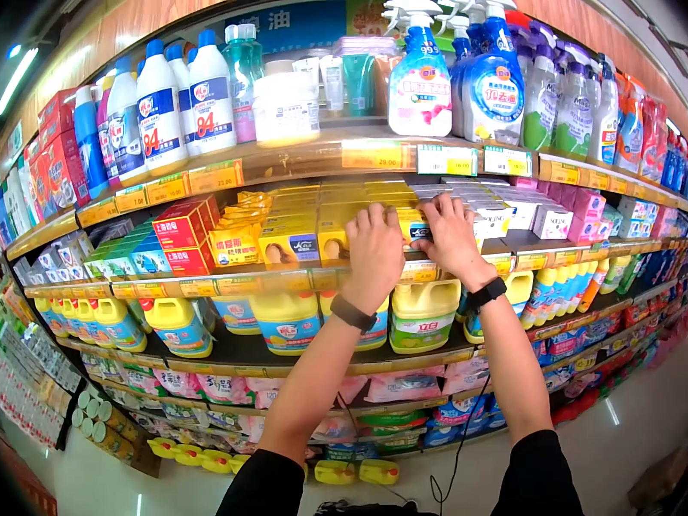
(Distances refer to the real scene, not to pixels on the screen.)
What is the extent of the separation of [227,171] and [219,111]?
5.26 inches

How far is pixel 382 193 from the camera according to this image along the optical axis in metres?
0.525

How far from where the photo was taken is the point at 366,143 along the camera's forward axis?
322 mm

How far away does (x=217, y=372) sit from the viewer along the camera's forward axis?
0.620 metres

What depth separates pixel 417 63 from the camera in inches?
12.11

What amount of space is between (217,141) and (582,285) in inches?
39.03

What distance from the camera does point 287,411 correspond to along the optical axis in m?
0.286

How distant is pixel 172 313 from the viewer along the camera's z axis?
518mm

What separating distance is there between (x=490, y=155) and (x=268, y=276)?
1.327 ft

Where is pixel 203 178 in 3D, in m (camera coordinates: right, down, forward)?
(-0.203, -0.114, 0.330)

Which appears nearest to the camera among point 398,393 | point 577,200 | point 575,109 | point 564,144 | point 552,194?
point 575,109

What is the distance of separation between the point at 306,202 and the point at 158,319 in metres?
0.463

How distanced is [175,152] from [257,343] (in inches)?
26.22

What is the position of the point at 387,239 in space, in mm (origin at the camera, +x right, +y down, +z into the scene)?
(60, -26, 359)

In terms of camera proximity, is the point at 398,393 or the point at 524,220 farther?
the point at 398,393

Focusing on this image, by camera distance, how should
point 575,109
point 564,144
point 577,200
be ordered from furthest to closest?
point 577,200
point 564,144
point 575,109

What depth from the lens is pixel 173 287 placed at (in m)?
0.443

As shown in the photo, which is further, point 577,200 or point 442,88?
point 577,200

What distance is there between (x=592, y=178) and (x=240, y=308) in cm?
85.1

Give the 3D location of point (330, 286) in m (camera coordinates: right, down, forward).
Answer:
(-0.023, 0.049, 0.458)

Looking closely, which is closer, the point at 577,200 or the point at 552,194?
the point at 577,200

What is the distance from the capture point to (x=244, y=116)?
0.428 metres

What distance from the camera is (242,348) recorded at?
2.499 feet
